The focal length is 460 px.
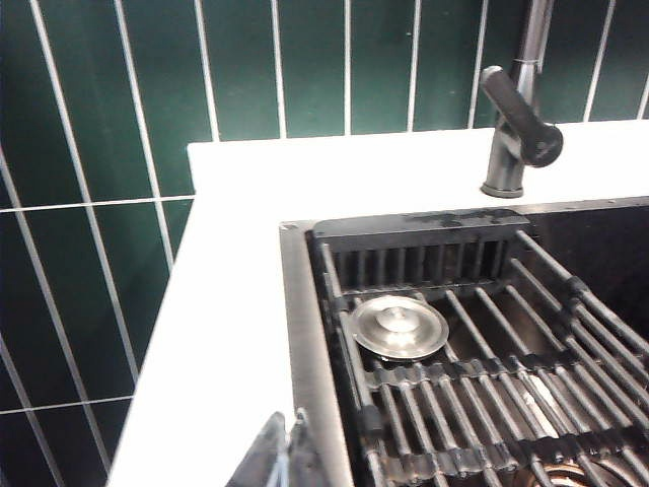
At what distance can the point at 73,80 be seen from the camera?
1.576ft

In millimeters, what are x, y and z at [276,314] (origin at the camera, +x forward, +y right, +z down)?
(326, -40, 49)

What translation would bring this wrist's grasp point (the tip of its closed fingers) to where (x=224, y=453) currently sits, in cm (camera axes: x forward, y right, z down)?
(12.8, -4.3, 6.3)

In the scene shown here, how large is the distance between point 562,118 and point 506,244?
238 millimetres

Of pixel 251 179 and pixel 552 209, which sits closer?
pixel 552 209

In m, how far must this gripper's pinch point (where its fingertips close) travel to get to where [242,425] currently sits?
0.158

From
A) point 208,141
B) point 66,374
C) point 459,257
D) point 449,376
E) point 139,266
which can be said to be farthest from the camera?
point 66,374

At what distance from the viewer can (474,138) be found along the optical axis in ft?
1.847

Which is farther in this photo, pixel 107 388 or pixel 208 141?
pixel 107 388

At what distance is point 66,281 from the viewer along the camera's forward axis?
580 millimetres

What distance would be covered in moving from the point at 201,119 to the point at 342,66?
0.553 feet

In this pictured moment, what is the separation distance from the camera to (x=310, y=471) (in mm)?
78

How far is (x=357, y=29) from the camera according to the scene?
501 millimetres

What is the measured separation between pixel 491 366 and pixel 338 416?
0.580ft

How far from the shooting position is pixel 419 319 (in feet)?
1.333

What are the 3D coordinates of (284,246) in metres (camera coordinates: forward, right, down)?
(0.416, -0.044, 0.001)

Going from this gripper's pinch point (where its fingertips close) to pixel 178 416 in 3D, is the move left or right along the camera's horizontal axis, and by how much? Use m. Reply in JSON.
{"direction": "left", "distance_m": 0.072}

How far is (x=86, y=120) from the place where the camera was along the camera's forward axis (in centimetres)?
49.9

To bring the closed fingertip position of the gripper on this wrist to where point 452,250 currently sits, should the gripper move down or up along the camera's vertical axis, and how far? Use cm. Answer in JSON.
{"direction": "up", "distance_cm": 3.3}

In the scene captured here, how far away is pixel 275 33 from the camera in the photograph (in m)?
0.490

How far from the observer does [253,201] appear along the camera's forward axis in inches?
20.56

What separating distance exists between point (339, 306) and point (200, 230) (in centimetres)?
18.4

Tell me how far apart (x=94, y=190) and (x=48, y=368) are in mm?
279

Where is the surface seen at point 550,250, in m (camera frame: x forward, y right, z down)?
(0.492, 0.231, 0.006)

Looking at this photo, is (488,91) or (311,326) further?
(488,91)

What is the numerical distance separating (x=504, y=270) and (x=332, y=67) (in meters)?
0.288

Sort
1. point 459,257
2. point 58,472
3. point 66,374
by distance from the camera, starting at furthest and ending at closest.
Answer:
point 58,472 → point 66,374 → point 459,257
